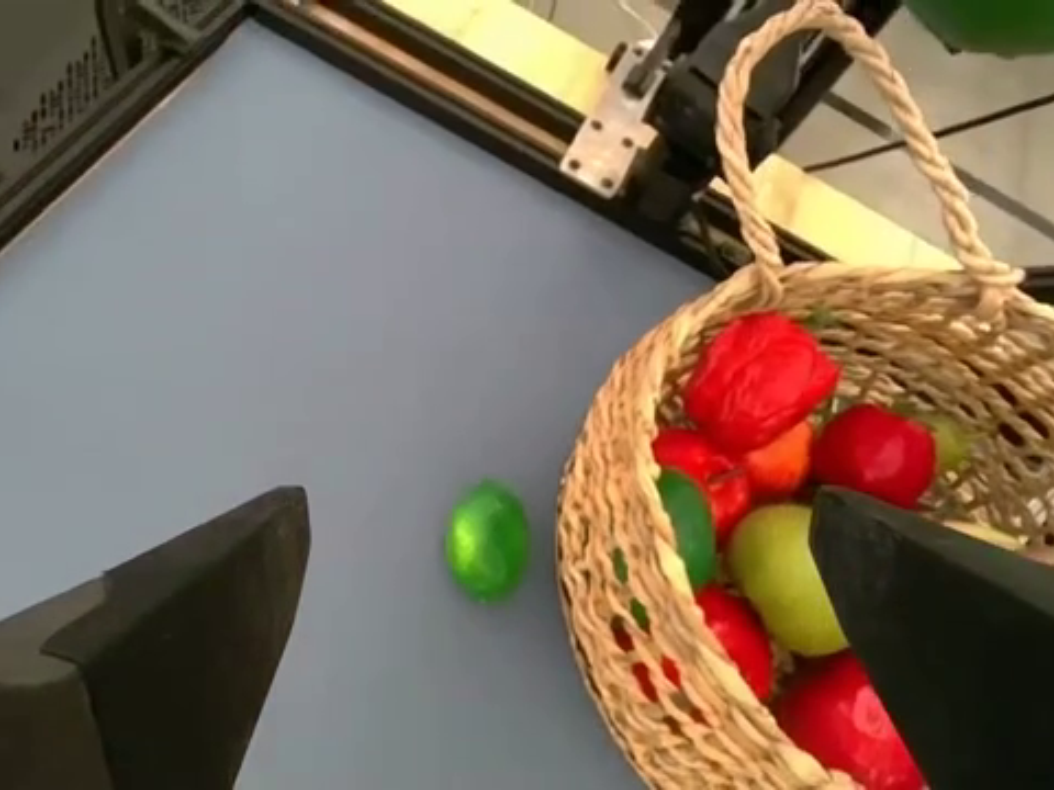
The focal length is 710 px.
A grasp on the green lime at pixel (490,536) requires a jaw opening of about 0.047 m.
From the viewpoint of this photo, the green lime at pixel (490,536) is 0.408 m away.
The true length of the green lime at pixel (490,536), not its pixel size, is 0.069 m.
